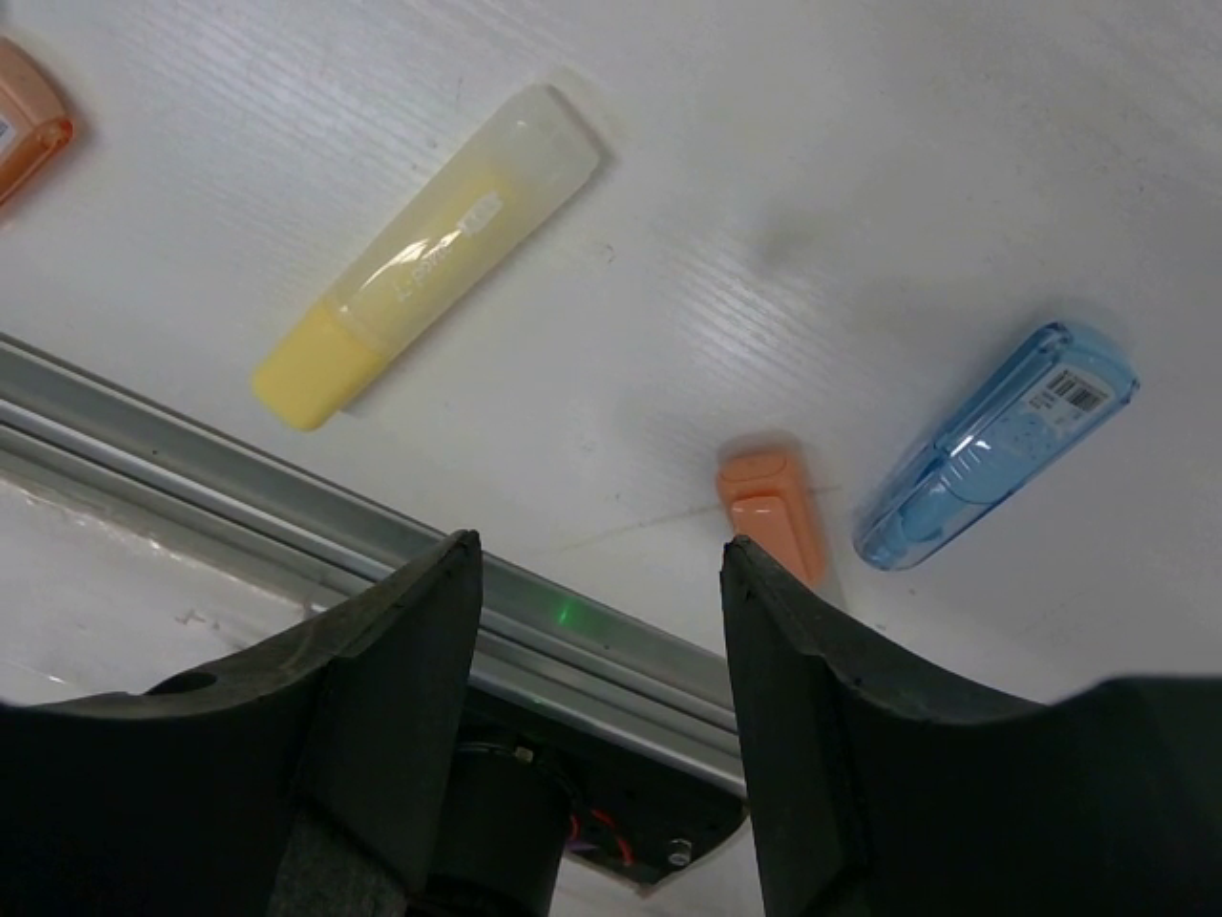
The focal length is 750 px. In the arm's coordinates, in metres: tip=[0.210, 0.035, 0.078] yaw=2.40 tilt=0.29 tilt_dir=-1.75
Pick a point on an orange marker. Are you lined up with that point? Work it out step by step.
Orange marker: pixel (760, 486)
Where the gripper would land: (647, 376)
Error right in the picture ≈ 0.034 m
Error up in the picture ≈ -0.025 m
Picture right, in the arm's axes = (cos(yaw), sin(yaw)) = (cos(2.40), sin(2.40)) = (-0.737, 0.675)
Picture up, in the arm's axes = (-sin(yaw), cos(yaw)) = (-0.675, -0.737)
Move = error right × picture right + error up × picture up = 0.034 × (-0.737, 0.675) + (-0.025) × (-0.675, -0.737) = (-0.008, 0.041) m
Target = tip + move = (0.210, 0.035) + (-0.008, 0.041) = (0.202, 0.076) m
Length of the move = √((-0.008)² + 0.041²) = 0.042 m
Lined up (within 0.02 m)? 0.042 ≥ 0.02, so no
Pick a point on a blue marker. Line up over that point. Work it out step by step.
Blue marker: pixel (1066, 381)
Where the gripper would land: (647, 376)
Error right in the picture ≈ 0.099 m
Error up in the picture ≈ 0.016 m
Picture right, in the arm's axes = (cos(yaw), sin(yaw)) = (cos(2.40), sin(2.40)) = (-0.737, 0.675)
Picture up, in the arm's axes = (-sin(yaw), cos(yaw)) = (-0.675, -0.737)
Move = error right × picture right + error up × picture up = 0.099 × (-0.737, 0.675) + 0.016 × (-0.675, -0.737) = (-0.084, 0.055) m
Target = tip + move = (0.210, 0.035) + (-0.084, 0.055) = (0.126, 0.090) m
Length of the move = √((-0.084)² + 0.055²) = 0.100 m
Lined up before the move (within 0.02 m)? 0.100 ≥ 0.02, so no
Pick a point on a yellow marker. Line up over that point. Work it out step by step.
Yellow marker: pixel (527, 161)
Where the gripper would land: (647, 376)
Error right in the picture ≈ -0.026 m
Error up in the picture ≈ 0.058 m
Picture right, in the arm's axes = (cos(yaw), sin(yaw)) = (cos(2.40), sin(2.40)) = (-0.737, 0.675)
Picture up, in the arm's axes = (-sin(yaw), cos(yaw)) = (-0.675, -0.737)
Move = error right × picture right + error up × picture up = -0.026 × (-0.737, 0.675) + 0.058 × (-0.675, -0.737) = (-0.020, -0.060) m
Target = tip + move = (0.210, 0.035) + (-0.020, -0.060) = (0.190, -0.025) m
Length of the move = √((-0.020)² + (-0.060)²) = 0.063 m
Lined up before the move (within 0.02 m)? 0.063 ≥ 0.02, so no
